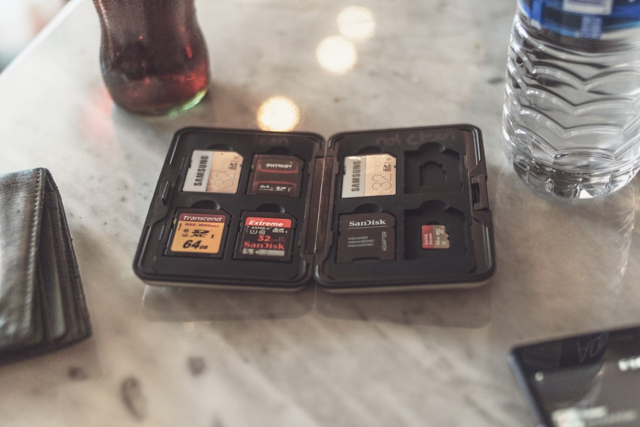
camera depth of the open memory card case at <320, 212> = 415mm
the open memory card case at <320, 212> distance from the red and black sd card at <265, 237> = 27mm
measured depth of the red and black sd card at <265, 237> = 405mm
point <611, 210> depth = 420mm
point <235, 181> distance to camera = 434mm
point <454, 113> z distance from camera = 476mm
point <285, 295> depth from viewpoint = 399mm
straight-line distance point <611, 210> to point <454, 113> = 96mm
